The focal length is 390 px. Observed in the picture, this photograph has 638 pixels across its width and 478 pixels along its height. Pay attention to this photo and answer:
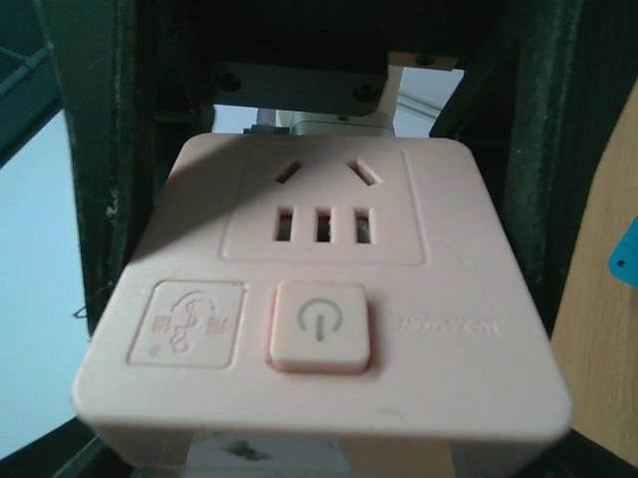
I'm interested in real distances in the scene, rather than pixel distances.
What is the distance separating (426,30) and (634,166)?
47.2 cm

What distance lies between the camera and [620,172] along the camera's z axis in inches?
17.79

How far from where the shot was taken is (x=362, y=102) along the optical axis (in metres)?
0.119

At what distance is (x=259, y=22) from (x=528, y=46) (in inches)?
2.50

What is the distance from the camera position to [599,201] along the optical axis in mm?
467

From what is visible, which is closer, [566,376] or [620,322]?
[620,322]

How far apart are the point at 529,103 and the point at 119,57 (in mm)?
64

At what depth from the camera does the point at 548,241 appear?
60 mm

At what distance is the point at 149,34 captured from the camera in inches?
2.43

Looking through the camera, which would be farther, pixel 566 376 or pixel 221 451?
pixel 566 376

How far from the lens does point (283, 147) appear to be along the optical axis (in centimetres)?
7.8

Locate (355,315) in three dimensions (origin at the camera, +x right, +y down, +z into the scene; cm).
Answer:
(0.5, 1.0, 5.0)

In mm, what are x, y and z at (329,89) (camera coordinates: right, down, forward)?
(4, -43, 114)

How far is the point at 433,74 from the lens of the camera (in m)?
0.802

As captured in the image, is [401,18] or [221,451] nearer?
[221,451]

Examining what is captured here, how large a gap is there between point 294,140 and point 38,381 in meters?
0.680

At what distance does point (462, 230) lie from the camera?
6.2 centimetres
